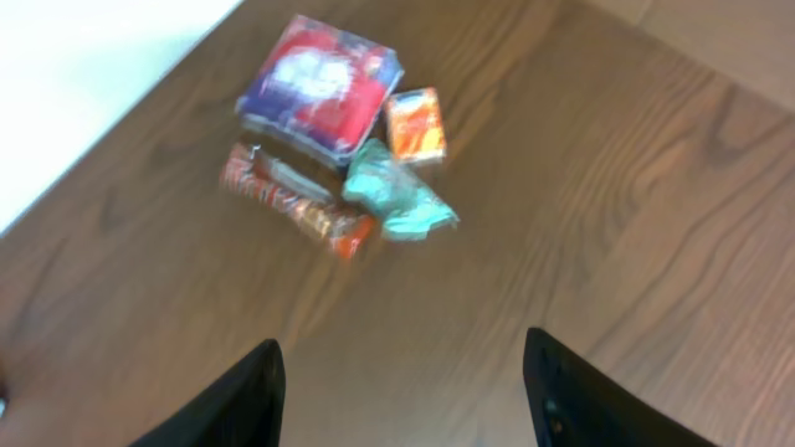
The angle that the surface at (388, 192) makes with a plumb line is 80°.
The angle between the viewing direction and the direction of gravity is 16°.
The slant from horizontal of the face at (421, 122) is 7°.
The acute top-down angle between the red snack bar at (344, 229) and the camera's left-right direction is 29°.
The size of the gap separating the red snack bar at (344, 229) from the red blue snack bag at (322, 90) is 24 mm.
